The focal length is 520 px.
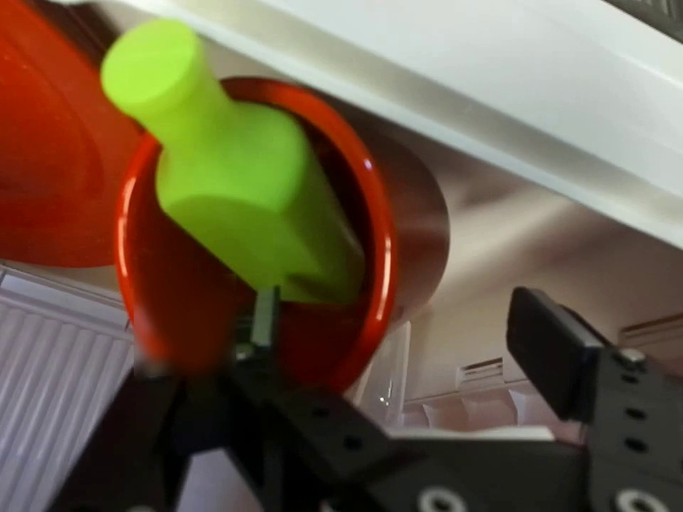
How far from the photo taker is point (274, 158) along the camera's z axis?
0.428 ft

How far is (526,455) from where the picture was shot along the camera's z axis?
0.096 m

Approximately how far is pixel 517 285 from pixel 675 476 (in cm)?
19.4

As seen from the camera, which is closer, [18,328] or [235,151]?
[235,151]

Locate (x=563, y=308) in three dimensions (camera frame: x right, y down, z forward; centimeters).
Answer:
(6.2, 1.5, 15.3)

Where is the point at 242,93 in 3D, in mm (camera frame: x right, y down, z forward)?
(-27, -45, 141)

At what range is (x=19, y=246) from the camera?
0.308m

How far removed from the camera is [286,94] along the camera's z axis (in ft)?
0.456

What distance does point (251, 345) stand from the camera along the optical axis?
12.3 cm

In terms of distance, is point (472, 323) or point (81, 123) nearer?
point (81, 123)

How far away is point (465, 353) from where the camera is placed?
0.288m

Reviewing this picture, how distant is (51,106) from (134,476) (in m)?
0.176

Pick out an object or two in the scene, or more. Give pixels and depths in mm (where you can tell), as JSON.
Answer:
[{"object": "white sill", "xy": [445, 106]}, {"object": "green bottle", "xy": [260, 193], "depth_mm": 129}, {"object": "cup", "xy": [410, 221]}]

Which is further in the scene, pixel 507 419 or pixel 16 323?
pixel 16 323

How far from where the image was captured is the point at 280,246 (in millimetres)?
146

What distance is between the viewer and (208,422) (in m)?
0.111

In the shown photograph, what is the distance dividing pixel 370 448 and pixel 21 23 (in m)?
0.164

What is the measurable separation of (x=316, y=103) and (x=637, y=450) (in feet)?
0.337
